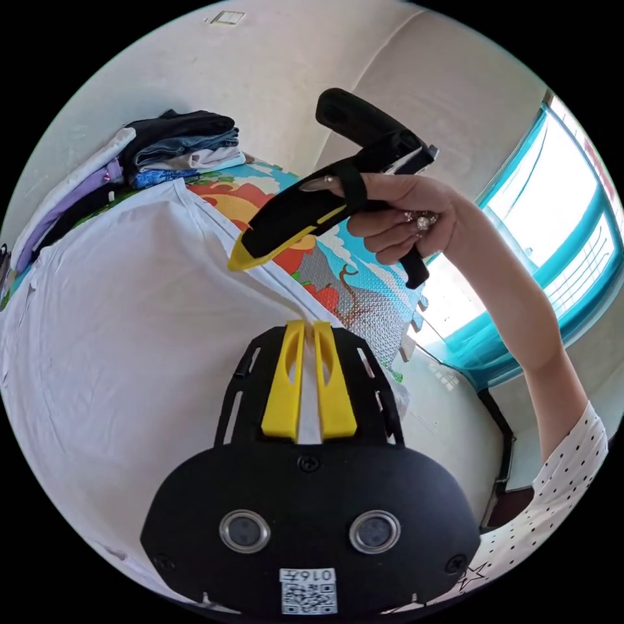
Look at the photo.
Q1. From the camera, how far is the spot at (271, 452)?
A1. Approximately 4.8 centimeters

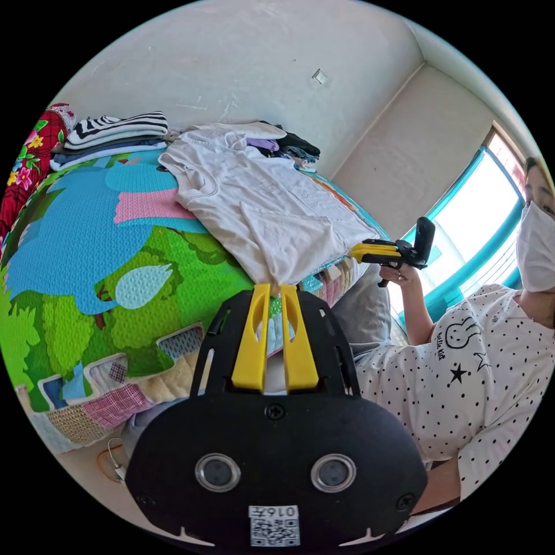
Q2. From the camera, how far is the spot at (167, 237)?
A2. Approximately 17.7 centimeters

